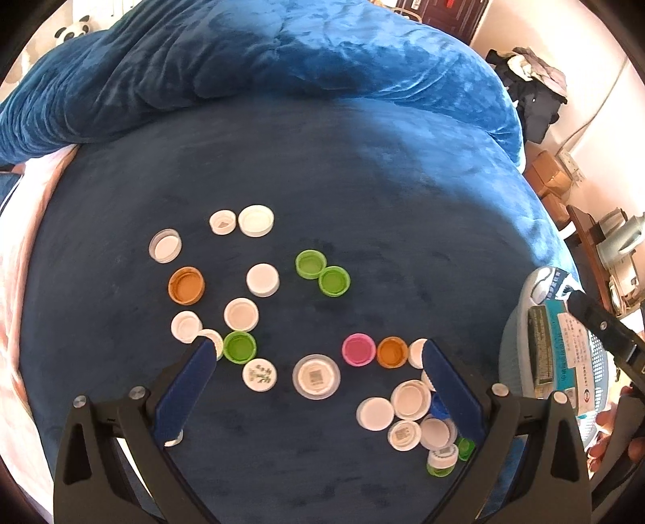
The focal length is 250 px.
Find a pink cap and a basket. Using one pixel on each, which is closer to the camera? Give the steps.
Pink cap: pixel (358, 350), depth: about 21.9 cm
Basket: pixel (512, 351), depth: about 19.0 cm
Comparison: 19.0 < 21.9
Closer: basket
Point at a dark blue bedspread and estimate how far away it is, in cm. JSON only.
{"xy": [323, 169], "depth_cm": 33.6}
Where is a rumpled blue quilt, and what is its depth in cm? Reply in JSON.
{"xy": [262, 61], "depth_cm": 30.3}
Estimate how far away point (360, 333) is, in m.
0.22
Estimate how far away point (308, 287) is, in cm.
25.1
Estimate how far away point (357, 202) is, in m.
0.31
